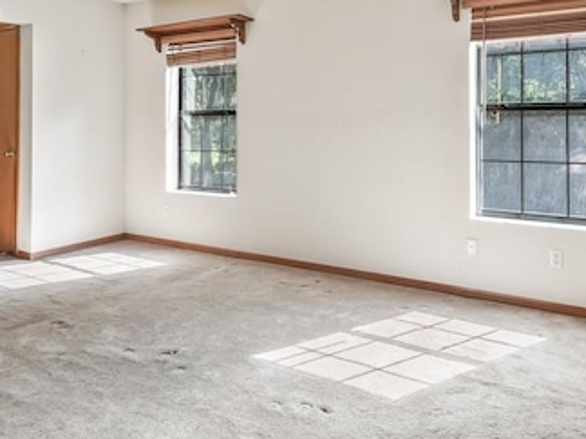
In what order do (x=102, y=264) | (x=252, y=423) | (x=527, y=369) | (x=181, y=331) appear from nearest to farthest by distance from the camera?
(x=252, y=423) < (x=527, y=369) < (x=181, y=331) < (x=102, y=264)

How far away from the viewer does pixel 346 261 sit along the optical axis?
5.13 metres

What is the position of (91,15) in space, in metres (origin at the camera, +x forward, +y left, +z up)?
(6.12, 2.04, 2.08)

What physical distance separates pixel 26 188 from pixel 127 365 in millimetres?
3181

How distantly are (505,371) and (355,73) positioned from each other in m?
2.58

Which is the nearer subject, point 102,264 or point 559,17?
point 559,17

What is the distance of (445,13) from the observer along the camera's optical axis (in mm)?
4300

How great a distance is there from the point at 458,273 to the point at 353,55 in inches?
73.6

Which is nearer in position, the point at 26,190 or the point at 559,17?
the point at 559,17

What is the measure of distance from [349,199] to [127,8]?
11.0ft

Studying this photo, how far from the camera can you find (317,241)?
17.3ft

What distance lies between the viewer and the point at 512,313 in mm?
4116

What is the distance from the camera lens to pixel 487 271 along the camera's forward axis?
14.4 feet

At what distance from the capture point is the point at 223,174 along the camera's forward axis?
603cm

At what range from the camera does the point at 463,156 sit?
4.37 m

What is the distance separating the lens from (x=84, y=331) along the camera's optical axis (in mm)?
3873

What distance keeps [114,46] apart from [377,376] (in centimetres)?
474

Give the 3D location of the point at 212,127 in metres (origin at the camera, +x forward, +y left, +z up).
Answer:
(6.07, 0.79, 0.92)

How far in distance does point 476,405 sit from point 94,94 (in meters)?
4.90

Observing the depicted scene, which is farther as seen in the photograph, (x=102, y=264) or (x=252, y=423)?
(x=102, y=264)

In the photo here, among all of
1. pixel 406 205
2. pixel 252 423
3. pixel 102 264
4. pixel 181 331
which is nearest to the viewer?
pixel 252 423

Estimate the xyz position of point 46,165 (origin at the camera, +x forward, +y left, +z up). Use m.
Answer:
(5.88, 2.32, 0.53)

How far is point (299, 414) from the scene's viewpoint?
2.79 meters
